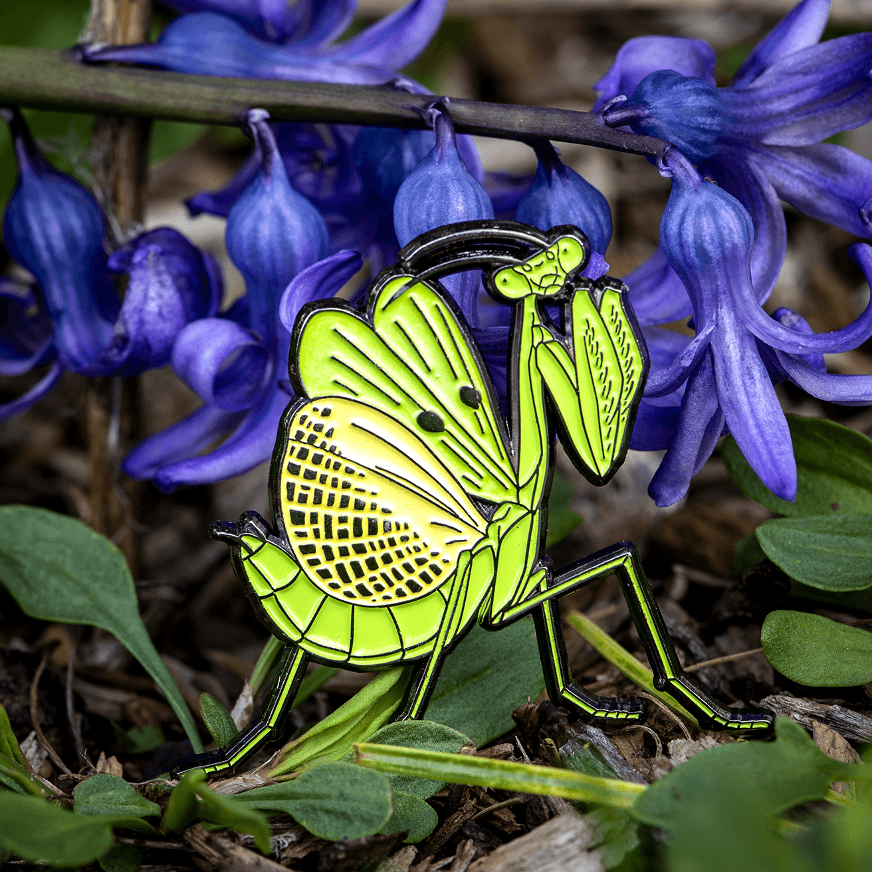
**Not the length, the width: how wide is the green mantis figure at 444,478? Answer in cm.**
That'd be about 4.6 cm.

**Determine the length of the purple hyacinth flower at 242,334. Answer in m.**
My estimate is 0.034 m.

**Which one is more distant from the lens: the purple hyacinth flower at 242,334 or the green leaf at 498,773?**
The purple hyacinth flower is further.

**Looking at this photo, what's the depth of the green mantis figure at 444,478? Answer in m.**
0.106 m, roughly.

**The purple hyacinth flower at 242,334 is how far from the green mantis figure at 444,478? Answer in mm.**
I get 25 mm.

